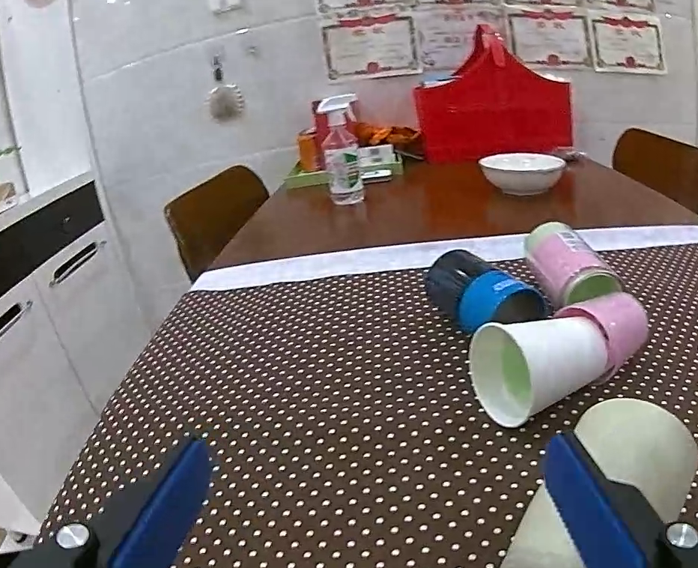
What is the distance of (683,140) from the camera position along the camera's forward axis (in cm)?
122.8

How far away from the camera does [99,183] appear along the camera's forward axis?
4.588 ft

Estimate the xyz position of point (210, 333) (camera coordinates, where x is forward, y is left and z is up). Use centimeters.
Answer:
(49.6, 15.5, -5.3)

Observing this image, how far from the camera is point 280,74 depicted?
1255 millimetres

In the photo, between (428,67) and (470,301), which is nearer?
(470,301)

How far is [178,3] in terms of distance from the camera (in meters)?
1.16

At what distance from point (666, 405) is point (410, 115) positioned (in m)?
1.17

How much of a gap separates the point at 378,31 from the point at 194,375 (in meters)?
1.15

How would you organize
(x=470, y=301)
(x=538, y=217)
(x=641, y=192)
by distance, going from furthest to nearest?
1. (x=641, y=192)
2. (x=538, y=217)
3. (x=470, y=301)

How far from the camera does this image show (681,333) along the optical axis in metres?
0.35

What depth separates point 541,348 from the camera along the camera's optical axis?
276 mm

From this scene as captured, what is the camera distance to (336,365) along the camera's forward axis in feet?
1.32

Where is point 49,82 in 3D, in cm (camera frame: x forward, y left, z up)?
(123.0, 104.0, 71.3)

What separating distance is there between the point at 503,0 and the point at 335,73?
552 millimetres

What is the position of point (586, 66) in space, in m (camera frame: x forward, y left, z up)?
(1.171, -0.720, 0.690)

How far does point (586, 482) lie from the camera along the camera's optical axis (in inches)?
3.29

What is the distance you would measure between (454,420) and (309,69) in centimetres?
119.8

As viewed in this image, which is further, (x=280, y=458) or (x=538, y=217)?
(x=538, y=217)

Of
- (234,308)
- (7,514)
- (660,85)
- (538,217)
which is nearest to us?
(234,308)

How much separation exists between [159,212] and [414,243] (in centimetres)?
110.4

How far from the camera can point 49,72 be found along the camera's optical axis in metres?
1.22

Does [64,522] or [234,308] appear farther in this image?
[234,308]

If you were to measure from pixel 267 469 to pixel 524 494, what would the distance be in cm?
17.3
